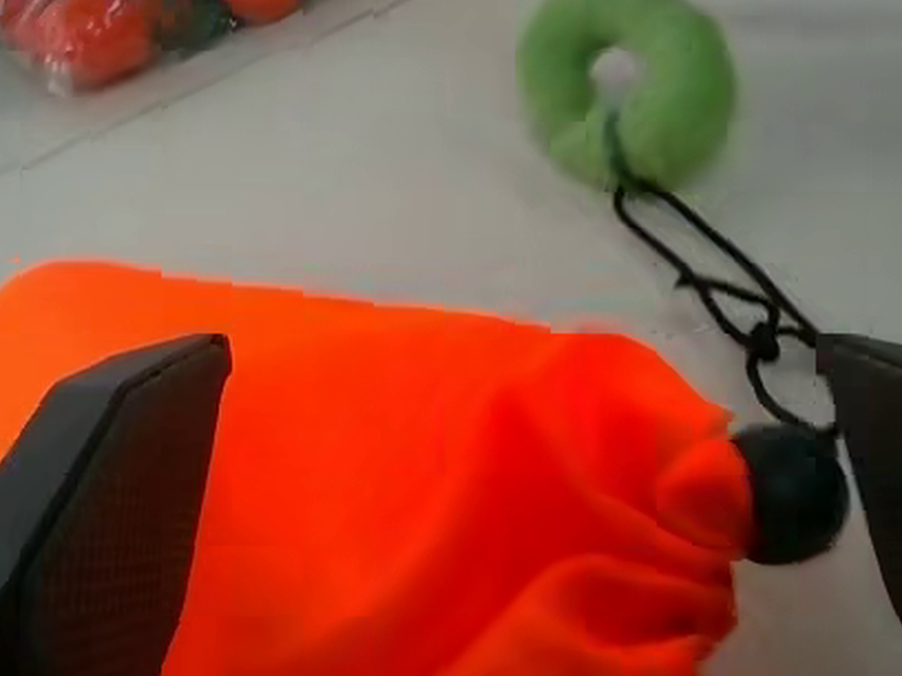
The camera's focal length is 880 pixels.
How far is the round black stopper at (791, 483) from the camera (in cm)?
9.6
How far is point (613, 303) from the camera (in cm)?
18.7
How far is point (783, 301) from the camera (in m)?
0.177
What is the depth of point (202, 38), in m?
0.375
